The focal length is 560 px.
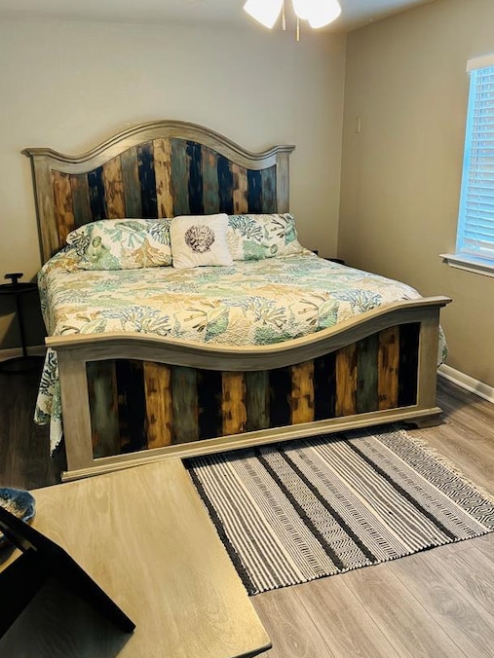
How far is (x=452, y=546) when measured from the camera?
210cm

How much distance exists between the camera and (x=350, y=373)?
2.80 meters

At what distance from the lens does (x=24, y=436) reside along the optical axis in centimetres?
297

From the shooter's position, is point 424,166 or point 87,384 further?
point 424,166

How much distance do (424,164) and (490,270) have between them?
88 centimetres

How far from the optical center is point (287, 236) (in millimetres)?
4011

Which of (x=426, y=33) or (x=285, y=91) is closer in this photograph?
(x=426, y=33)

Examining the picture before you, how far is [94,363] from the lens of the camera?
2.39 m

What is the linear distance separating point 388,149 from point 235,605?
356 centimetres

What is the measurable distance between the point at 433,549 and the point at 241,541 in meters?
0.70

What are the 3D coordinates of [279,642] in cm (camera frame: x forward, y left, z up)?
(172, -10, -94)

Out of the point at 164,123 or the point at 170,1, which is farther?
the point at 164,123

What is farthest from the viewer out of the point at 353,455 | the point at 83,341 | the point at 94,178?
the point at 94,178

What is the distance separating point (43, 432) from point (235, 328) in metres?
1.24

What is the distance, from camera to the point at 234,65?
4.07m

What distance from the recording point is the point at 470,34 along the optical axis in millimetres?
3126

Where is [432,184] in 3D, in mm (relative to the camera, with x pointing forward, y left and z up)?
(3556, -1174, 919)

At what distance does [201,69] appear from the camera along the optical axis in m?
4.00

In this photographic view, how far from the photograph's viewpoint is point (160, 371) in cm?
249

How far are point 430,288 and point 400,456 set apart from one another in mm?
1398

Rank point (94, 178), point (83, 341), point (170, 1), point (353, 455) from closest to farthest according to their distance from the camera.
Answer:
1. point (83, 341)
2. point (353, 455)
3. point (170, 1)
4. point (94, 178)

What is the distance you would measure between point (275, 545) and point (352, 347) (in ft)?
3.43

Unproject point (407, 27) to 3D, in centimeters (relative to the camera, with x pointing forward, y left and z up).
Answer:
(359, -104, 195)
